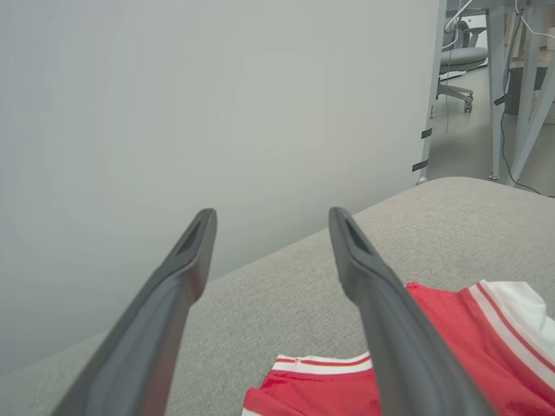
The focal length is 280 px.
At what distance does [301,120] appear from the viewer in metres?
0.585

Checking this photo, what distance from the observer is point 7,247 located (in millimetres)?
421

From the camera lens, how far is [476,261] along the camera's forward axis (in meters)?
0.366

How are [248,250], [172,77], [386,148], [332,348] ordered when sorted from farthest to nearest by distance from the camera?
[386,148] > [248,250] > [172,77] > [332,348]

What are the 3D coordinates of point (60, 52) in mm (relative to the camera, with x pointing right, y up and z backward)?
(-302, 217, -359)

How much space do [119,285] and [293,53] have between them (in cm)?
56.0

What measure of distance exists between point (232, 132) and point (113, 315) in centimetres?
44.2

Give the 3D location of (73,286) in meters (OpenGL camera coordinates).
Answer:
(-0.379, -0.146, -0.497)

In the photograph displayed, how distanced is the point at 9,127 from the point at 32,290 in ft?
0.937

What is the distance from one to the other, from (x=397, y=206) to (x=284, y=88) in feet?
1.008

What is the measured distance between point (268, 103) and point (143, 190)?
28.5 cm

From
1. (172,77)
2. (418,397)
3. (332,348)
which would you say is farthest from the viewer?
(172,77)

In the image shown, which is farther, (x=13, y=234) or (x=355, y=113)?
(x=355, y=113)

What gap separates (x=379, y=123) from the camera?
0.694 meters

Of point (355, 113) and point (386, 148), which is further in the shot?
point (386, 148)

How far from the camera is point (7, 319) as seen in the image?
46.5 cm

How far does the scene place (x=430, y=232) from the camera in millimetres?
432

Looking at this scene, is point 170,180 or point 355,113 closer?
point 170,180

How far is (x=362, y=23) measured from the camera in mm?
557

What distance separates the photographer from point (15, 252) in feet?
1.413

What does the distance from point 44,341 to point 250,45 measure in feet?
2.231

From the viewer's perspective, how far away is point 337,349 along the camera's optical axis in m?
0.277

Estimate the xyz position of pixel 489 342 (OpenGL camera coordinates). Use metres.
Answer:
(0.164, -0.105, -0.223)
